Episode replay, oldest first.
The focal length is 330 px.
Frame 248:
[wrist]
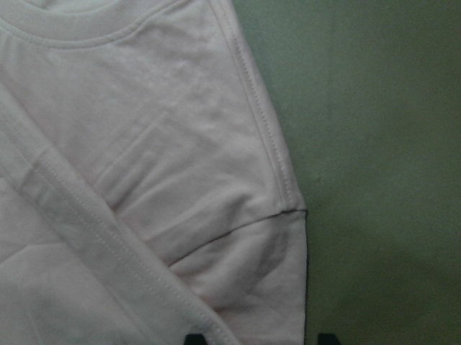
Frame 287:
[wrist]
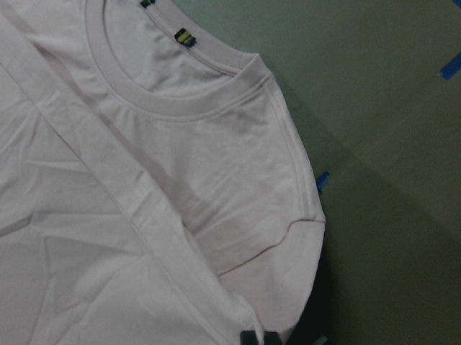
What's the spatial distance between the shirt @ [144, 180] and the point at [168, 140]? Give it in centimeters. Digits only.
3.9
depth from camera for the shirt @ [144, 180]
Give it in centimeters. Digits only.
27.3
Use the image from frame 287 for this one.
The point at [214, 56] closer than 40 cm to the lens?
yes
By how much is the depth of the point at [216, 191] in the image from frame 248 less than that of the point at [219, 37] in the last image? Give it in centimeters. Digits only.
13.7
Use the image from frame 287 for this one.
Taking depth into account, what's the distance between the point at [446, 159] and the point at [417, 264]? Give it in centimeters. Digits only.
8.5
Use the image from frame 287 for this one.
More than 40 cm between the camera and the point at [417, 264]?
no
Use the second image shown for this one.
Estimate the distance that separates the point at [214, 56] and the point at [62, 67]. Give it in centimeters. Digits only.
14.1
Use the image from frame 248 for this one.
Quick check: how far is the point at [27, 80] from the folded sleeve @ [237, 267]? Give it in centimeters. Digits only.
15.3
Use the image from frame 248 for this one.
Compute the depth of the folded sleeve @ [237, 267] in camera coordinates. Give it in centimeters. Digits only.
15.3
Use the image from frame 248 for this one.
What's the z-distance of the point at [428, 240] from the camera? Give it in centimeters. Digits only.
14.9
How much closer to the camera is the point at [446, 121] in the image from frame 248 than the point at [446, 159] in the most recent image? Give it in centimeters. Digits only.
10.5
